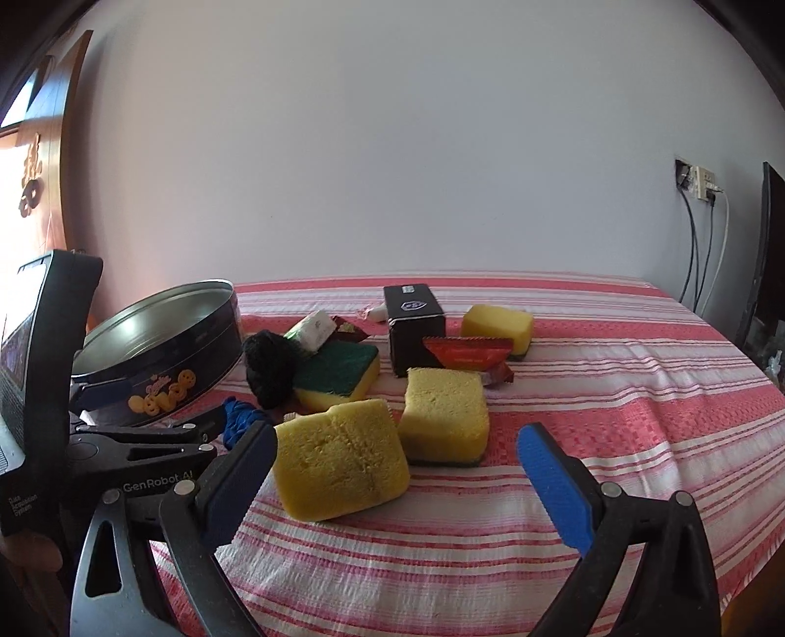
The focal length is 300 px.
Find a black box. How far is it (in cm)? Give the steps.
Location: (415, 315)
Opposite edges: (389, 332), (445, 326)
Apparent size = sqrt((445 - 389)^2 + (332 - 326)^2) = 56 px
Physical size ≈ 4.4 cm
Depth = focal length * physical size / apparent size = 300 * 4.4 / 56 = 23.6 cm
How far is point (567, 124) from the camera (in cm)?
38.1
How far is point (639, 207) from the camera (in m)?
0.425
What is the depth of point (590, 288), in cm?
42.9
